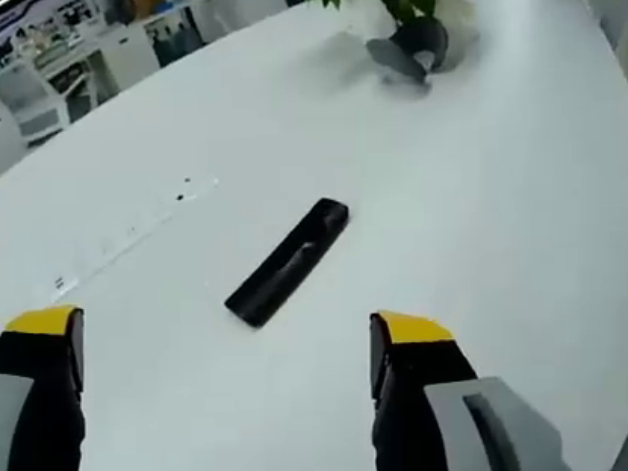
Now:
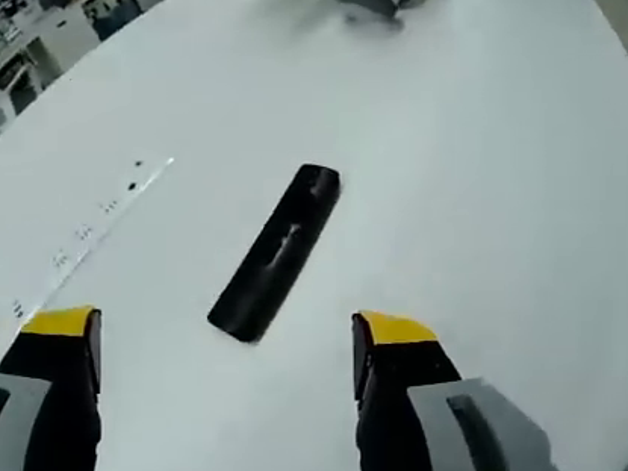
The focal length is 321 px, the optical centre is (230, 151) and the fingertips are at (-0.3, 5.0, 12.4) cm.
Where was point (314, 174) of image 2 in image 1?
[329, 207]
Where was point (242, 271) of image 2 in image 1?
[260, 271]
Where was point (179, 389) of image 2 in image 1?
[189, 362]
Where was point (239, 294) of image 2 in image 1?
[255, 288]
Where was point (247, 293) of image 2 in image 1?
[261, 288]
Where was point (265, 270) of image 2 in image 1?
[278, 273]
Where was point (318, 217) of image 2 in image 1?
[325, 240]
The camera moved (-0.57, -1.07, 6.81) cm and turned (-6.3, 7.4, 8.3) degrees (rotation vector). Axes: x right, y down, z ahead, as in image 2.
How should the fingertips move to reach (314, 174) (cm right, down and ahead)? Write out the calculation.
Same point in image 1: (329, 207)
Lens distortion: too large to triangulate
Depth ~ 25.9 cm
Right of the camera = (x - centre x) * depth / focal length = (314 - 230) * 25.9 / 321 = 6.8 cm
Down from the camera = (y - centre y) * depth / focal length = (174 - 151) * 25.9 / 321 = 1.9 cm
From the fingertips = (right, down, depth) - fingertips = (6.8, 1.9, 25.9) - (-0.3, 5.0, 12.4) = (7.1, -3.1, 13.5) cm
Between the fingers? no
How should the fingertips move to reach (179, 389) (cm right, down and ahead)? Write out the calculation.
Same point in image 1: (189, 362)
Lens distortion: too large to triangulate
Depth ~ 18.5 cm
Right of the camera ~ -3.7 cm
Down from the camera ~ 17.4 cm
From the fingertips = (right, down, depth) - fingertips = (-3.7, 17.4, 18.5) - (-0.3, 5.0, 12.4) = (-3.4, 12.4, 6.1) cm
Between the fingers? no
